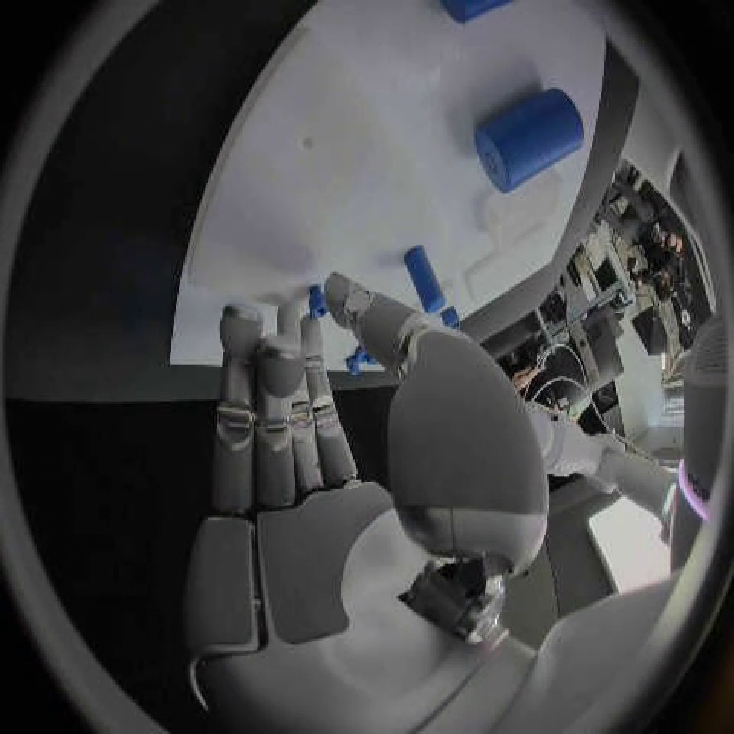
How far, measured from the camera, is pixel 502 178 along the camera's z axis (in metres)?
0.076

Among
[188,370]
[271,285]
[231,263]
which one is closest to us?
[231,263]

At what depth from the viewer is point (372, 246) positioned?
129mm

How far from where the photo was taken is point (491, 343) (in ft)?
4.236

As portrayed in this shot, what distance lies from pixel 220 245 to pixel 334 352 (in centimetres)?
19.5

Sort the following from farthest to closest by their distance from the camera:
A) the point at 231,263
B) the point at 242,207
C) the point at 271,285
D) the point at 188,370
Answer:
1. the point at 188,370
2. the point at 271,285
3. the point at 231,263
4. the point at 242,207

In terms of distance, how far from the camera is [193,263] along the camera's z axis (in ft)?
0.269

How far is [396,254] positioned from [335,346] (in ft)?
0.449

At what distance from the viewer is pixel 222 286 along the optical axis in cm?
10.5

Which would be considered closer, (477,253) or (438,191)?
(438,191)

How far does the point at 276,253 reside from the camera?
10.3 centimetres

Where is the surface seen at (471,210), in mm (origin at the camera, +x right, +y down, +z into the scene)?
(85, -95, 128)

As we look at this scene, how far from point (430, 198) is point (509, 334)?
1.475 m

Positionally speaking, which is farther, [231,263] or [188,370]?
[188,370]

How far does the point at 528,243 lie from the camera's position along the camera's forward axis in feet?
0.611

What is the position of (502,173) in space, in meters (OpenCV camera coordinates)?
(0.073, -0.079, 0.073)

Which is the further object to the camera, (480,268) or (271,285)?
(480,268)

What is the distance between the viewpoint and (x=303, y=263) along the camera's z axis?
0.119 m

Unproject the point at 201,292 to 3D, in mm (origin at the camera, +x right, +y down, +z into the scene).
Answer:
(-103, -38, 106)

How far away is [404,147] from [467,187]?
0.059m

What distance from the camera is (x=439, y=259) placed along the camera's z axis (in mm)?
170

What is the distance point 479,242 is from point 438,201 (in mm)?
83

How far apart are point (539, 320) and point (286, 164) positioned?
146.1 centimetres
